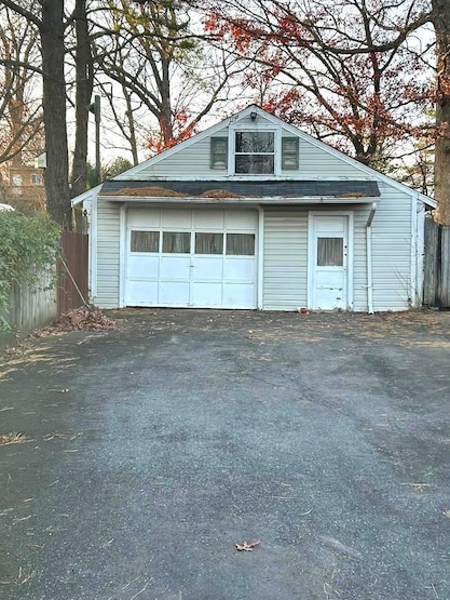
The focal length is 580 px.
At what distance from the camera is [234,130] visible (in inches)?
516

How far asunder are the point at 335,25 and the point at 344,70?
1617 millimetres

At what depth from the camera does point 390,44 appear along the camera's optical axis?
622 inches

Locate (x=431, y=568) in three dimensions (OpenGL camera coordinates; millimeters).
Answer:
(974, -1258, -2844)

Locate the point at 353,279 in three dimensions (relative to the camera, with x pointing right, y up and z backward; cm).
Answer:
(288, 47, -1307)

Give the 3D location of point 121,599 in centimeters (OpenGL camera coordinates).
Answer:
(-44, -127, -258)

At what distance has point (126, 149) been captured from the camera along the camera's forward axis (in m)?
27.4

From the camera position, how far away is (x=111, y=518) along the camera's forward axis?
3316 millimetres

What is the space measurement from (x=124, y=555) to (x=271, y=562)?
71 centimetres

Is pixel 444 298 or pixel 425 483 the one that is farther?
pixel 444 298

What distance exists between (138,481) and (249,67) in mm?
18756

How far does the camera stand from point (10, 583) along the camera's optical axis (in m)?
2.70

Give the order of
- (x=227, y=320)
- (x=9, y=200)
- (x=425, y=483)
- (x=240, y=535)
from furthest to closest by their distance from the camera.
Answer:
1. (x=9, y=200)
2. (x=227, y=320)
3. (x=425, y=483)
4. (x=240, y=535)

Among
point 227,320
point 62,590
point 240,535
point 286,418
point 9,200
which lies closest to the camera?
point 62,590

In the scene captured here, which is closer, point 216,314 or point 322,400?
point 322,400

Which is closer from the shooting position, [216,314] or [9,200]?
[216,314]

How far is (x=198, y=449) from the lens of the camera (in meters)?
4.41

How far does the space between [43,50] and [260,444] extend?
10.3 m

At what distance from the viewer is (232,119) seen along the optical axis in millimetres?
13078

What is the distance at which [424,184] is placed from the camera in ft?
85.8

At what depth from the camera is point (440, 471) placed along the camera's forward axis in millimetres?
4020

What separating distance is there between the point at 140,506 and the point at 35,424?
192 cm

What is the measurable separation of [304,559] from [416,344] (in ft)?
22.1
